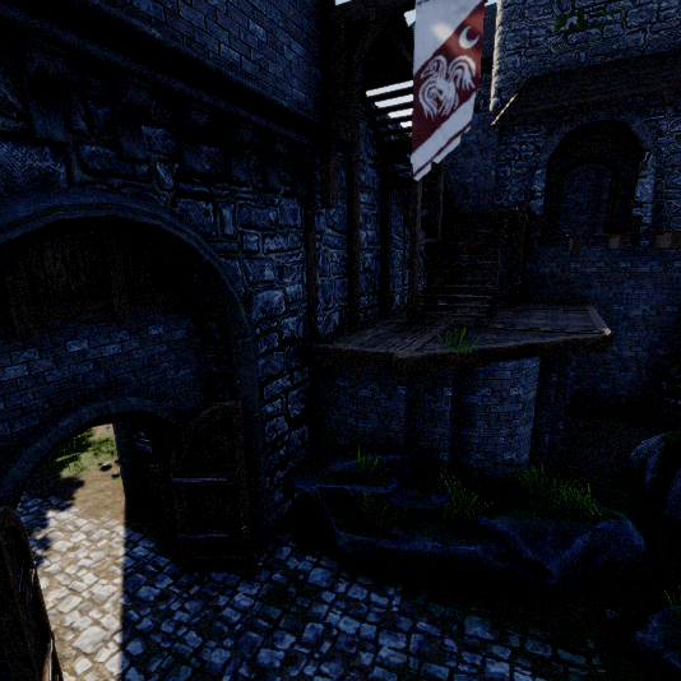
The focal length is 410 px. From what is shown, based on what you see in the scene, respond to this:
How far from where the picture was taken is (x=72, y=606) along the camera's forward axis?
6736 mm

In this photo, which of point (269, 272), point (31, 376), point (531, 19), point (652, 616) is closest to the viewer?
point (31, 376)

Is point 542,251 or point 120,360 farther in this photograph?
point 542,251

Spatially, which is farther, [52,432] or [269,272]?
[269,272]

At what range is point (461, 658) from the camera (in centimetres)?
559

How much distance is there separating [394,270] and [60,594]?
1260cm

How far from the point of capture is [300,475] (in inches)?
339

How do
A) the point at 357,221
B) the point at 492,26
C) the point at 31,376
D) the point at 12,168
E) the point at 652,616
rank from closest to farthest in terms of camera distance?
the point at 12,168 < the point at 31,376 < the point at 652,616 < the point at 357,221 < the point at 492,26

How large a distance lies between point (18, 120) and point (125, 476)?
323 inches

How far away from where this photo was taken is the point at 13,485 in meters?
4.68

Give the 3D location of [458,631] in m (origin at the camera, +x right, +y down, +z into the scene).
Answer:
(1.78, 4.44, 6.06)

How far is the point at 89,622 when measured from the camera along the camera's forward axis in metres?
6.42

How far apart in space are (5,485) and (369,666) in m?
5.42

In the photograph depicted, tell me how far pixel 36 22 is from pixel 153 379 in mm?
4718

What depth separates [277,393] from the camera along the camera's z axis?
855 cm

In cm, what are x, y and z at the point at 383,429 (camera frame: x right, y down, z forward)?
(95, 204, 926)

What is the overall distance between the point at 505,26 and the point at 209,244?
51.0 ft

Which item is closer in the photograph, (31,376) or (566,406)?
(31,376)

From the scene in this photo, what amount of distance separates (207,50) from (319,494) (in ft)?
25.5

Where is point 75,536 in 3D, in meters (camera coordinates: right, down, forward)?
(-5.98, 4.43, 8.58)

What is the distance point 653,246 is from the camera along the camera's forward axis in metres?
14.2

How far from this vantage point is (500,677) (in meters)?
5.26

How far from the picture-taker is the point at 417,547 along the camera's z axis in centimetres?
732
